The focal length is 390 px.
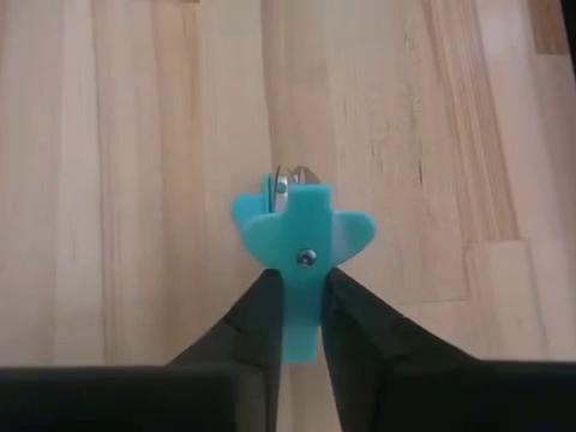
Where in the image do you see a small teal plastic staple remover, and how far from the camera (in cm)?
(303, 245), 9.5 cm

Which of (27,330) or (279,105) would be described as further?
(279,105)

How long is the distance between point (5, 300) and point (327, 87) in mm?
126

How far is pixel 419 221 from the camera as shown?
0.467ft

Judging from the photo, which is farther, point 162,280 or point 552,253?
point 552,253

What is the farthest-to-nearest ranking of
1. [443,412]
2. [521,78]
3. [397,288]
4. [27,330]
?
[521,78], [397,288], [27,330], [443,412]

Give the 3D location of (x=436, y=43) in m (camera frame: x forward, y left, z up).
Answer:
(0.156, -0.058, 0.068)

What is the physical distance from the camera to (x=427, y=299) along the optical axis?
138 millimetres

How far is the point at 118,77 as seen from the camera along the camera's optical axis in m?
0.127

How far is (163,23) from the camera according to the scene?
0.134 m

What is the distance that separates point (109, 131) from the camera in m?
0.123

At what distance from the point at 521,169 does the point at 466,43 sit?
55 millimetres

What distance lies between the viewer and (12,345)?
0.352 feet

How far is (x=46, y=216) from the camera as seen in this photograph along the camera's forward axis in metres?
0.115

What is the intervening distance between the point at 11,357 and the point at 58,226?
0.040 meters

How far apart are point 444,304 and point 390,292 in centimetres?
2.1

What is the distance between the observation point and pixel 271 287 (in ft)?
0.293

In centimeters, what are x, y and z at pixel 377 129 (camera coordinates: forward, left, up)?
(14.5, -3.3, 3.2)
